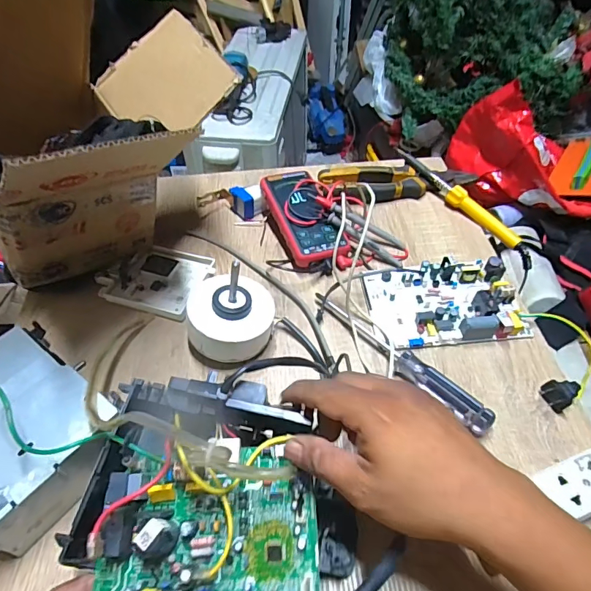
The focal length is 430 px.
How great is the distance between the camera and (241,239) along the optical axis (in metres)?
0.584

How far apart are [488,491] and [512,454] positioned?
18.1 centimetres

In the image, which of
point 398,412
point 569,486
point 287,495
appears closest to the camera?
point 398,412

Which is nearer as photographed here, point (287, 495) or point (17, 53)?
point (287, 495)

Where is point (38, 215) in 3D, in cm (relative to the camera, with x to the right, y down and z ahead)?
(-24.1, -7.5, 40.2)

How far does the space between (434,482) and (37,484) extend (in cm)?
28.8

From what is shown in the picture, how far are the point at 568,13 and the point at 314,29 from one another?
3.515 ft

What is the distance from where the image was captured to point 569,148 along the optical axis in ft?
3.440

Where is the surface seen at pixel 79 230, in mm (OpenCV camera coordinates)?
(-227, -69, 450)

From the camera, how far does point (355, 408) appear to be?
27.7cm

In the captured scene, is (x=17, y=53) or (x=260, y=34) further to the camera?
(x=260, y=34)

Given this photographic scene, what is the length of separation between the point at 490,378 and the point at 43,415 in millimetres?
425

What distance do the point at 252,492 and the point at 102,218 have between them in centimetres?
32.1

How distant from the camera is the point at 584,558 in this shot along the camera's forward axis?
0.769ft

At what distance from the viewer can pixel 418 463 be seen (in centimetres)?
25.2

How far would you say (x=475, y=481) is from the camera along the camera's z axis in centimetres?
24.8

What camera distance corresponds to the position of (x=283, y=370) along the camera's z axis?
45.8 centimetres

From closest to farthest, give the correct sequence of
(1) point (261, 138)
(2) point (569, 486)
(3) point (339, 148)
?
(2) point (569, 486) < (1) point (261, 138) < (3) point (339, 148)

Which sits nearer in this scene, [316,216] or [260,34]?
[316,216]

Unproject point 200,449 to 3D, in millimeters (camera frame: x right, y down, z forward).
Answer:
(-62, 100, 280)

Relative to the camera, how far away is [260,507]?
0.311 meters

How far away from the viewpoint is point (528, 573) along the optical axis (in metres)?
0.232

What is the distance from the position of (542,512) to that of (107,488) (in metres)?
0.284
